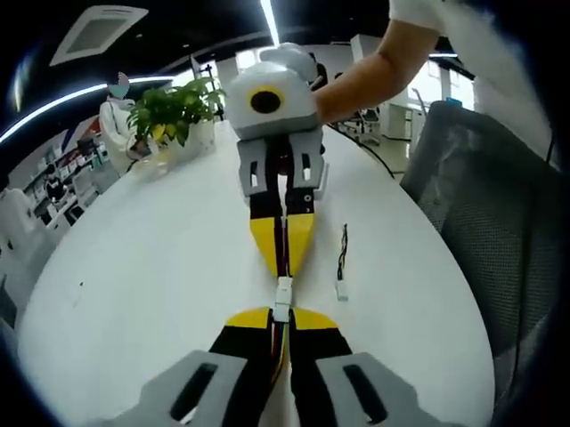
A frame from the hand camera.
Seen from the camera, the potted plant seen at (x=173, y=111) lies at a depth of 17.7 inches.
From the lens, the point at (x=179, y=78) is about 148.9 inches away.
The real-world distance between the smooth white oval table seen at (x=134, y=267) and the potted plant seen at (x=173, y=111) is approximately 19.8 inches.
